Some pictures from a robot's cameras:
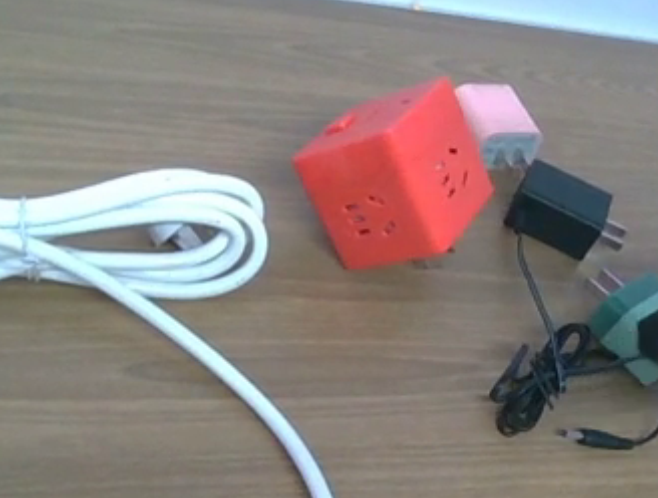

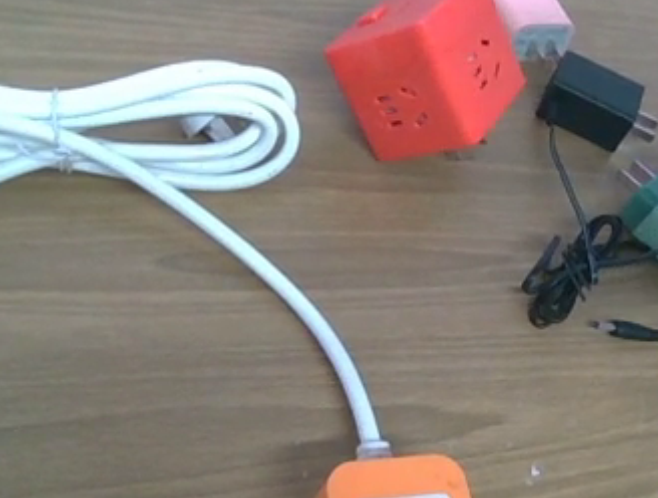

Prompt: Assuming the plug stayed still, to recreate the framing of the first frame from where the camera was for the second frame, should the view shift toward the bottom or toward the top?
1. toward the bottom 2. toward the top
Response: 2

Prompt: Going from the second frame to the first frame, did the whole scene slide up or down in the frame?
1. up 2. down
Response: 2

